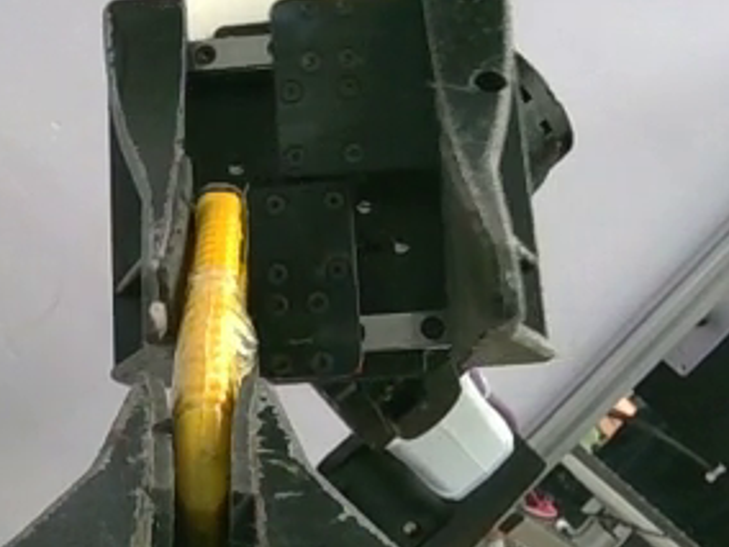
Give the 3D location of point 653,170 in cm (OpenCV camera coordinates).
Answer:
(23.5, -8.5, 87.3)

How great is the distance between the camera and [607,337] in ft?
3.02

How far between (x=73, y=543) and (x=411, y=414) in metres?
0.30

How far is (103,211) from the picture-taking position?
797 millimetres

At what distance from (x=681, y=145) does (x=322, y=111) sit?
0.67 metres

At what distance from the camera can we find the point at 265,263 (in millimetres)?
254

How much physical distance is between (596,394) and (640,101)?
259mm

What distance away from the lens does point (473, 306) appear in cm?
20.5

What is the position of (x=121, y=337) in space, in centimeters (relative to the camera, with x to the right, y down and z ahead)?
(-6.0, 1.6, 24.2)

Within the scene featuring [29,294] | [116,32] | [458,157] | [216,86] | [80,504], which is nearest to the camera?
[80,504]

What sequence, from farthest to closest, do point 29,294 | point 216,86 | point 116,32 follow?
1. point 29,294
2. point 216,86
3. point 116,32

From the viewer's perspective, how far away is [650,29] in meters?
0.83

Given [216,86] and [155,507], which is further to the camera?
[216,86]

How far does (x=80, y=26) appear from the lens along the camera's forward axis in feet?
2.47

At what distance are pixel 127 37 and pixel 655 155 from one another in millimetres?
689

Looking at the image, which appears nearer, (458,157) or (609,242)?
(458,157)

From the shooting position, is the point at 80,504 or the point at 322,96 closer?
the point at 80,504

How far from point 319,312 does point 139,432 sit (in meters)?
0.14

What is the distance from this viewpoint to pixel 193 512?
117mm

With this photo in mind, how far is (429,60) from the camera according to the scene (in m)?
0.24

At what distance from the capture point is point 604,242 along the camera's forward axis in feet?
2.91

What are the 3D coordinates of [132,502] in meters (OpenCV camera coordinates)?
(-0.023, 0.022, 0.095)

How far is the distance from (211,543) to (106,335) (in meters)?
0.74
